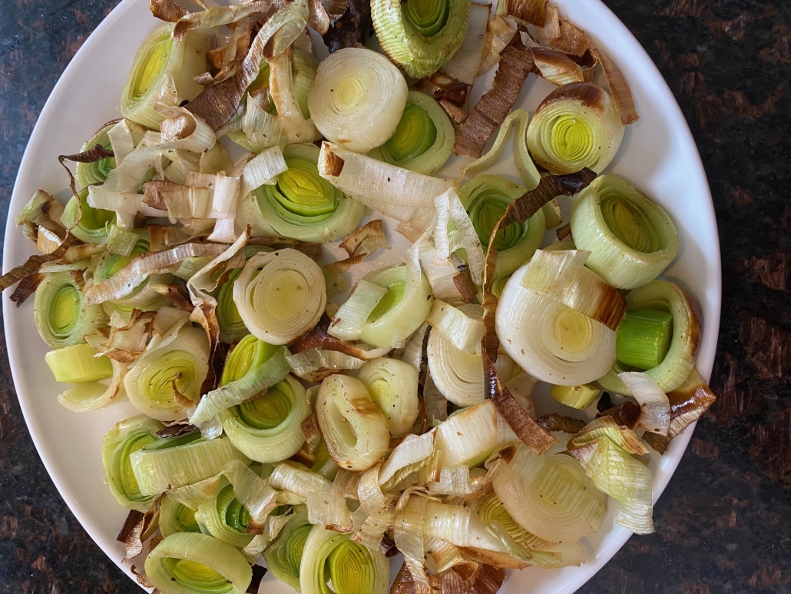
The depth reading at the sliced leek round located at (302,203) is 27 centimeters.
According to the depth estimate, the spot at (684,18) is 28 centimeters from the camera.
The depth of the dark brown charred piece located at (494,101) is 26 centimeters.
